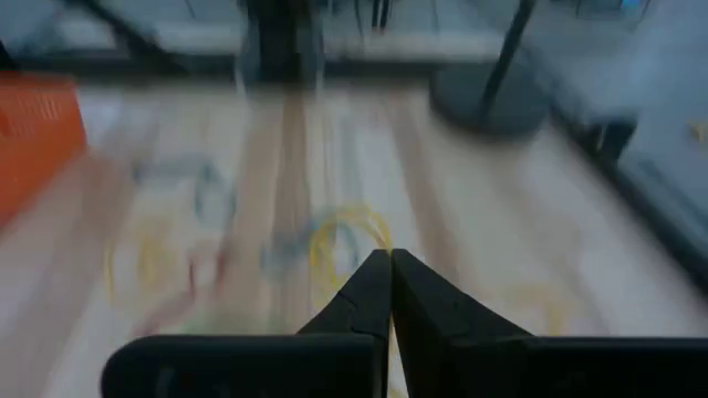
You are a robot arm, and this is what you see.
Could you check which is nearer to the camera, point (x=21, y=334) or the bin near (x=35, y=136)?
Point (x=21, y=334)
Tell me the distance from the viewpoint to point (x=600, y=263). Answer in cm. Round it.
Approx. 32 centimetres
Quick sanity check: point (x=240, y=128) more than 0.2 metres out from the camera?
Yes
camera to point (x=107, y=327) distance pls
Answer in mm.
Approx. 250 millimetres
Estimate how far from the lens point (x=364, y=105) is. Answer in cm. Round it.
Approx. 48 centimetres
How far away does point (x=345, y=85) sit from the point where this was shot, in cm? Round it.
Approx. 51 centimetres
